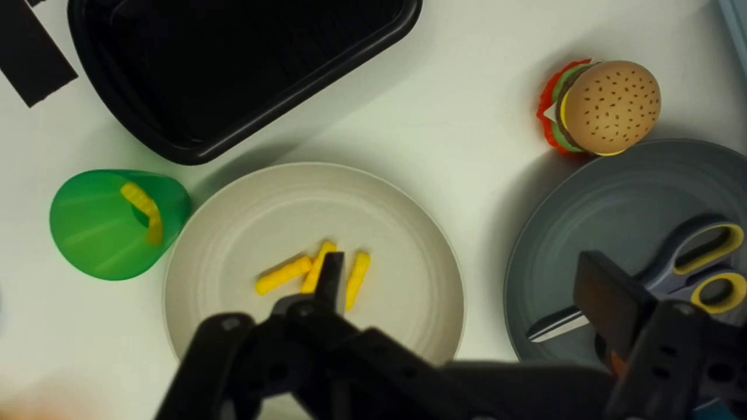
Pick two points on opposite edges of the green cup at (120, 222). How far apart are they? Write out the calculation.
Actual size ≈ 7.9 cm
Edges: (120, 169), (120, 280)
Size in pixels = 280 − 169 = 111 px
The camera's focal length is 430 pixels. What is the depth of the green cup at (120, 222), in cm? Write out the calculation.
Depth = focal length × actual size ÷ size in pixels = 430 × 7.9 ÷ 111 = 30.6 cm
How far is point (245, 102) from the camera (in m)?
0.35
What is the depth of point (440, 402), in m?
0.07
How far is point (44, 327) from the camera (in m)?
0.39
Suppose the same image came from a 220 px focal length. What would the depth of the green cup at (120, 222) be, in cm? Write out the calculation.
Depth = focal length × actual size ÷ size in pixels = 220 × 7.9 ÷ 111 = 15.7 cm
